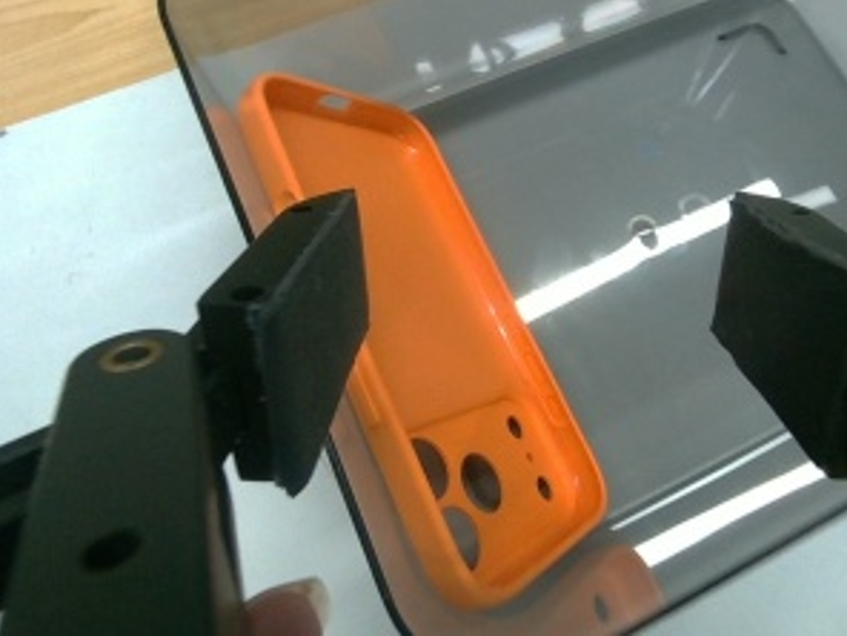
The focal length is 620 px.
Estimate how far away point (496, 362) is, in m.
0.208
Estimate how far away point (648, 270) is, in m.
0.225
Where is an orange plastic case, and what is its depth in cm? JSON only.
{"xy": [467, 425], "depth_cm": 19.6}
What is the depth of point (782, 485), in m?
0.205
